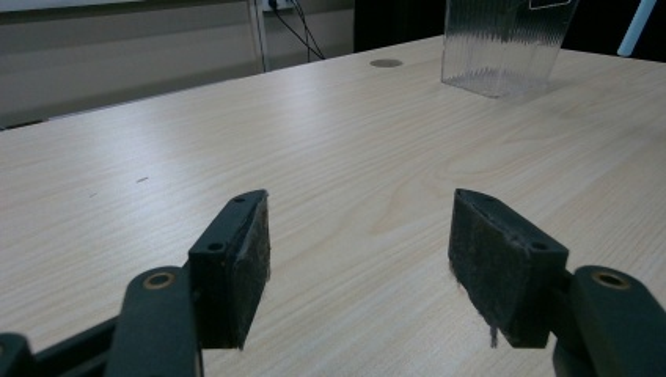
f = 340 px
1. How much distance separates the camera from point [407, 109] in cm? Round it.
It's 34 cm away.
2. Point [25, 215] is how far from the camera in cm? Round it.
That's 21 cm.
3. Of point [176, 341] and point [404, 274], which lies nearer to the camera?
Point [176, 341], I think.
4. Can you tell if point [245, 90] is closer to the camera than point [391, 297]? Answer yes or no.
no
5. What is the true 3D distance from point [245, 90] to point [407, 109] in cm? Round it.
I'd say 20 cm.
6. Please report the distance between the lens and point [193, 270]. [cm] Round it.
Depth: 7 cm.
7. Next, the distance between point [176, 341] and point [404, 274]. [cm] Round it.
approx 13 cm
